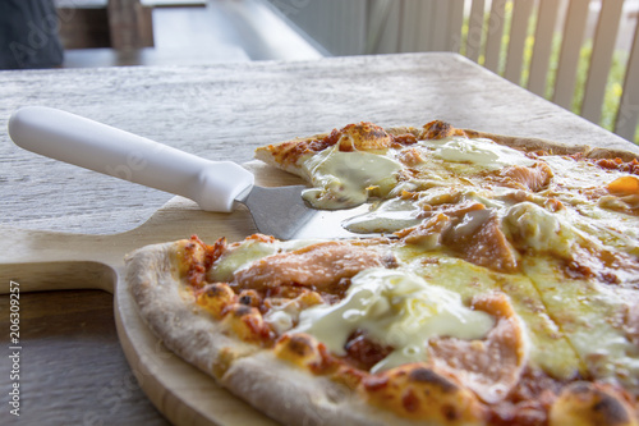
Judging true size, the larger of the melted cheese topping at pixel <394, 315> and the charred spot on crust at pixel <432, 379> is the melted cheese topping.
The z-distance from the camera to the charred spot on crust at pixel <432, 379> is 37.2 centimetres.
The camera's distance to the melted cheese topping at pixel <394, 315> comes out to 41.2 centimetres.
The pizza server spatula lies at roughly 53.3 centimetres from the camera.
